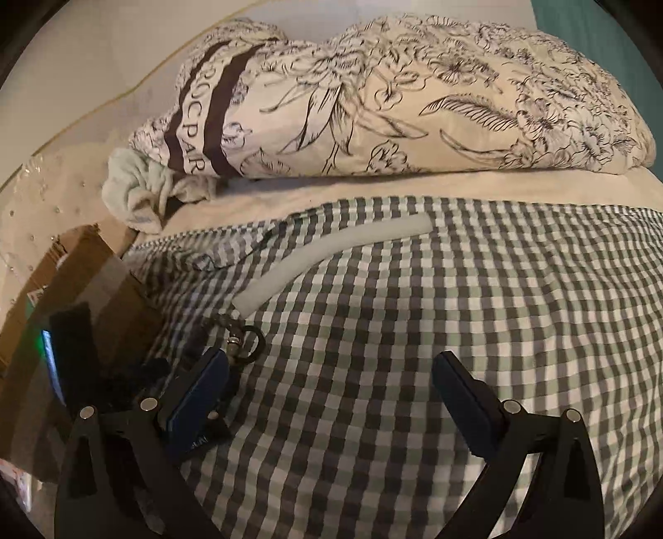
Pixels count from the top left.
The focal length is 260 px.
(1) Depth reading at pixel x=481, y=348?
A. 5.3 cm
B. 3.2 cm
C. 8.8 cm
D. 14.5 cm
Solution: D
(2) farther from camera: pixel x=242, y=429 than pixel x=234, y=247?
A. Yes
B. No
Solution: B
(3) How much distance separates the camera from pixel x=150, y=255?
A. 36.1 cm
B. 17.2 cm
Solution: A
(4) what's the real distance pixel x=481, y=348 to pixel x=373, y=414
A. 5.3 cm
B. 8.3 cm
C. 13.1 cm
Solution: B
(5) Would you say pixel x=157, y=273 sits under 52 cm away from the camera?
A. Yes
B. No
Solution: A
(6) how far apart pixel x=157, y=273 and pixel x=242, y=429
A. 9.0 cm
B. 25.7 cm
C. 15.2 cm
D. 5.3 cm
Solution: B
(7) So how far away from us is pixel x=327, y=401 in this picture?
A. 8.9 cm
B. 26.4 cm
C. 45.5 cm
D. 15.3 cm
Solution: D
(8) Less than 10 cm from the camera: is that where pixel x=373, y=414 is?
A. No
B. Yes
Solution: A
